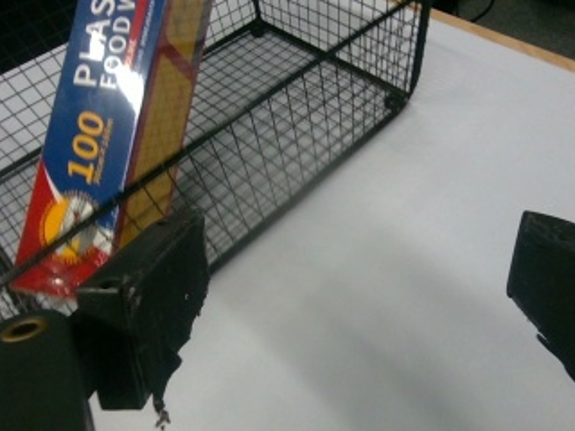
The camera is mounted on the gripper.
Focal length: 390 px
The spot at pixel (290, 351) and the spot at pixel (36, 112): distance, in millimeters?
323

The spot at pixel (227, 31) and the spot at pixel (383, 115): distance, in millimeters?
205

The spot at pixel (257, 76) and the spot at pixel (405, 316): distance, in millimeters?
258

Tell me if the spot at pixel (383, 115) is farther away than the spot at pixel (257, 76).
No

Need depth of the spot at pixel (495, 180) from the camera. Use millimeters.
271

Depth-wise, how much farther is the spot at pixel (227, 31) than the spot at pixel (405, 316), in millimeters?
188

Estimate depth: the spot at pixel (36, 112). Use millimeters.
374

